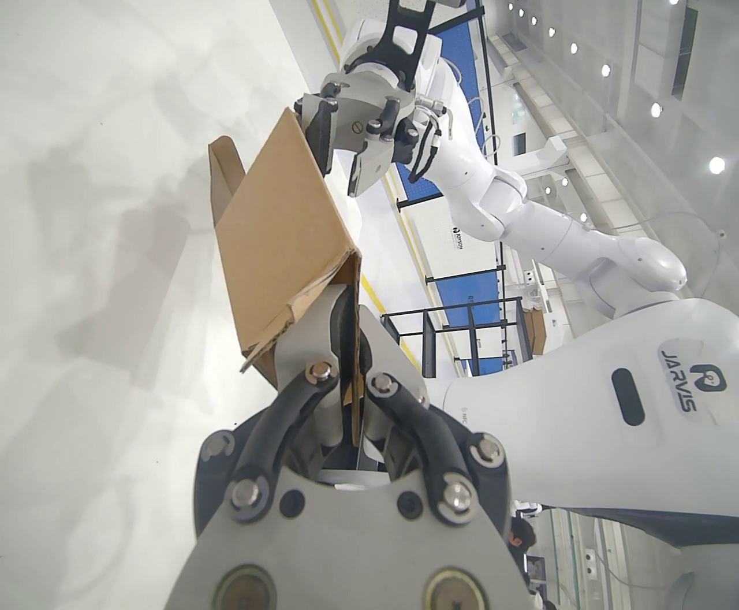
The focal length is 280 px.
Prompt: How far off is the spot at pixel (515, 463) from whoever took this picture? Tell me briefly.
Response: Roughly 0.4m from the viewpoint.

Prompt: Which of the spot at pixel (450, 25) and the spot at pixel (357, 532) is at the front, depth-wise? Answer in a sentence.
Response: It's the spot at pixel (357, 532).

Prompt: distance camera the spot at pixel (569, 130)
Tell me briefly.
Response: Roughly 4.5m.

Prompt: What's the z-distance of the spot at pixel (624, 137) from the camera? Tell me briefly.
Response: Somewhere near 3.6m.

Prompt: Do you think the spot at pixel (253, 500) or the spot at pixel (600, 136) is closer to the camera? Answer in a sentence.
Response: The spot at pixel (253, 500) is nearer.

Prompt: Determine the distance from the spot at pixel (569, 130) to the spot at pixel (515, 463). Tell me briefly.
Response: ~6.3m

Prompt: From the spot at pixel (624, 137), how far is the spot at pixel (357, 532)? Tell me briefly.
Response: Around 5.9m.

